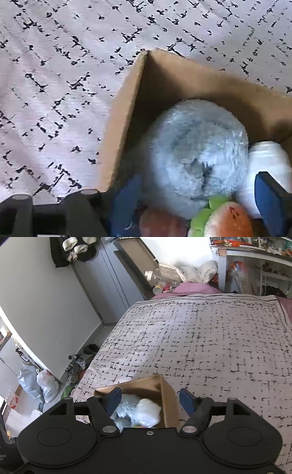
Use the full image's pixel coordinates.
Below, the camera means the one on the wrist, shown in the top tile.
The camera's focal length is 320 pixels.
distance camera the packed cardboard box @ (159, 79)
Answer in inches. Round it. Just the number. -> 9
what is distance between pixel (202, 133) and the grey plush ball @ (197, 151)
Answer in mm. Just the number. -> 12
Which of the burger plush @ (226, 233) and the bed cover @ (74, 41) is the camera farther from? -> bed cover
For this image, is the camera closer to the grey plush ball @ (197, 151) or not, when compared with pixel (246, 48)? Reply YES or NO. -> YES
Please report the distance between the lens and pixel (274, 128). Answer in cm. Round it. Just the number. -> 25
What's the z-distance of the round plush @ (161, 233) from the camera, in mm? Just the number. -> 218
